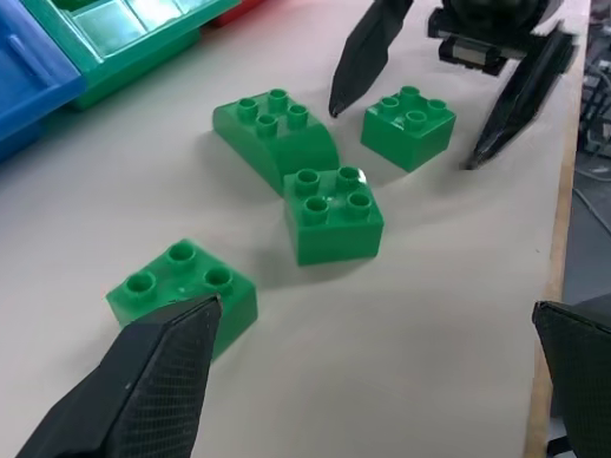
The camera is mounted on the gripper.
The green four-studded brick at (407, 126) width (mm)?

42 mm.

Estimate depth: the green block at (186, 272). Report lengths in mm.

148 mm.

